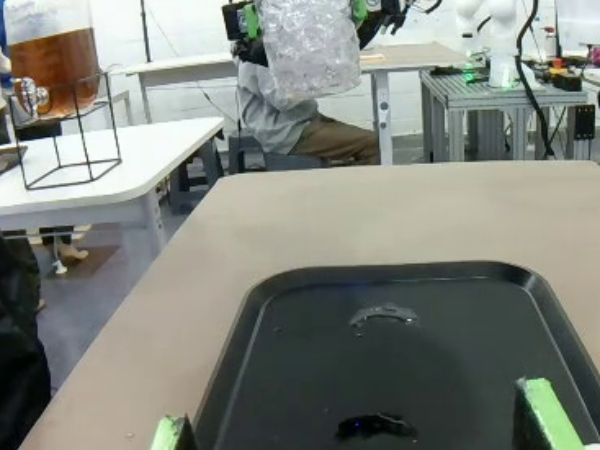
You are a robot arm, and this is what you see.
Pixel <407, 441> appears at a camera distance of 34.3 centimeters.
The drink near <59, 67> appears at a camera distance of 90.5 centimeters.
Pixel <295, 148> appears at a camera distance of 246.1 centimeters.
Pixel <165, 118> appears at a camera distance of 373.1 centimeters.
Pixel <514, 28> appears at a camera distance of 225.8 centimeters.
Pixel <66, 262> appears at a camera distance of 294.8 centimeters.
